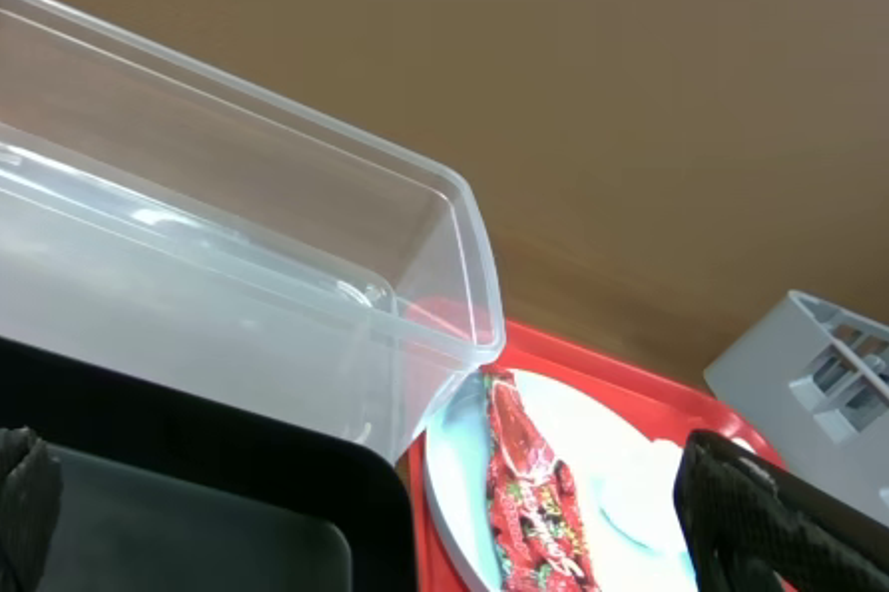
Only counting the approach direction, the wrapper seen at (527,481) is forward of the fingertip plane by 6.8 inches.
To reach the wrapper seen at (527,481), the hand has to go right.
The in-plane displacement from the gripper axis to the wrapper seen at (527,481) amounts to 3.2 inches to the right and 7.4 inches down.
